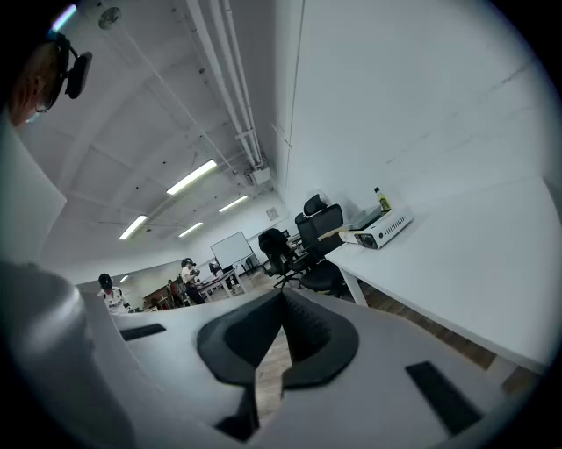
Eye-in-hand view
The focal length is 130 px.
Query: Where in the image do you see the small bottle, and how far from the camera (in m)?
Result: column 383, row 199, 0.74 m
